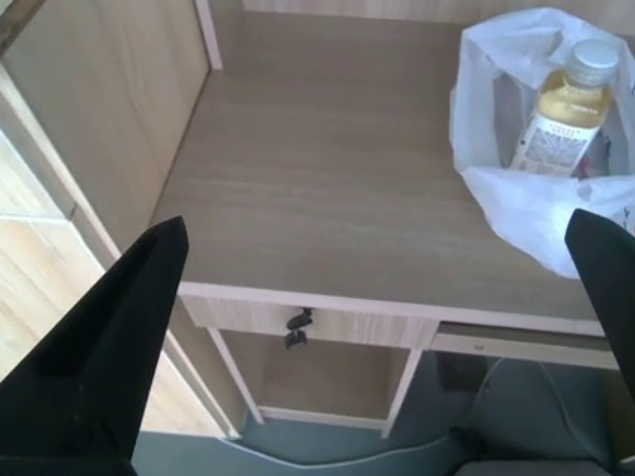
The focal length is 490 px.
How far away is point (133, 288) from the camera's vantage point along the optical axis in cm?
10.1

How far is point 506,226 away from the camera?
1.561 feet

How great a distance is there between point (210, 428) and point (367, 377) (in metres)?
0.341

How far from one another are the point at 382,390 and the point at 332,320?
567 millimetres

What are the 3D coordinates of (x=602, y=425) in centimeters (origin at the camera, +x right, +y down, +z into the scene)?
(63.8, 42.0, 109.4)

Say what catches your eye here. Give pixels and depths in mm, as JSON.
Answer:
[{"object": "bag", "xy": [527, 211], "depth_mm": 445}]

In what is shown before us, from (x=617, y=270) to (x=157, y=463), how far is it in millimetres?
1154

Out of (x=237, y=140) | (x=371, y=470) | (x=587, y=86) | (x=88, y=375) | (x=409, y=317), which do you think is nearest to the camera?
(x=88, y=375)

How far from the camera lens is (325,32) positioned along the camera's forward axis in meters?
0.745

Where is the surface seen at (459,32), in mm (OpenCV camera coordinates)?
(209, -303, 742)

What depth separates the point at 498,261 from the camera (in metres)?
0.510

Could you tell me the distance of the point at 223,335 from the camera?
71.9cm

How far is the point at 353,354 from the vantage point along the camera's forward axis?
1107 millimetres

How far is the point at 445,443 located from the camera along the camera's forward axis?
108.3cm

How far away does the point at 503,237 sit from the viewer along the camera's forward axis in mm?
494

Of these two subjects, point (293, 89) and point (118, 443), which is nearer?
point (118, 443)

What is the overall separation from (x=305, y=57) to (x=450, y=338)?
0.428 metres

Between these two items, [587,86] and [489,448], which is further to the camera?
[489,448]
